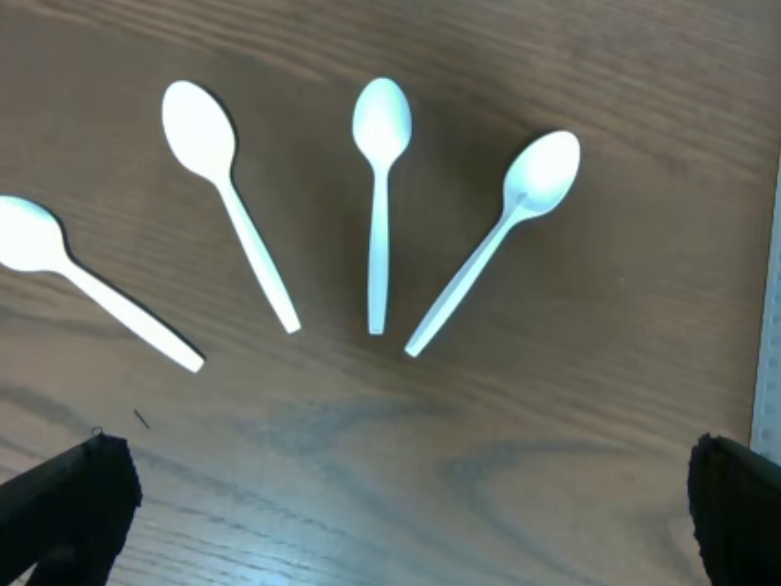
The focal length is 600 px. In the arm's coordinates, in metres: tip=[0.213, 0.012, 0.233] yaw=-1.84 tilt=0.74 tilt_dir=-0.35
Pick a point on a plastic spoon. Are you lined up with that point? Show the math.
Plastic spoon: at (200, 130)
Going straight down, the gripper lands at: (369, 443)
Gap right in the picture: about -0.107 m
Gap up in the picture: about 0.179 m
Picture right, in the arm's axes = (cos(yaw), sin(yaw)) = (cos(-1.84), sin(-1.84)) = (-0.266, -0.964)
Picture up, in the arm's axes = (-sin(yaw), cos(yaw)) = (0.964, -0.266)
Move = gap right * picture right + gap up * picture up = -0.107 * (-0.266, -0.964) + 0.179 * (0.964, -0.266) = (0.201, 0.056) m
Target = tip + move = (0.213, 0.012) + (0.201, 0.056) = (0.414, 0.068) m
Distance to move = sqrt(0.201^2 + 0.056^2) = 0.209 m
Lined up (within 0.02 m)? 0.209 >= 0.02, so no
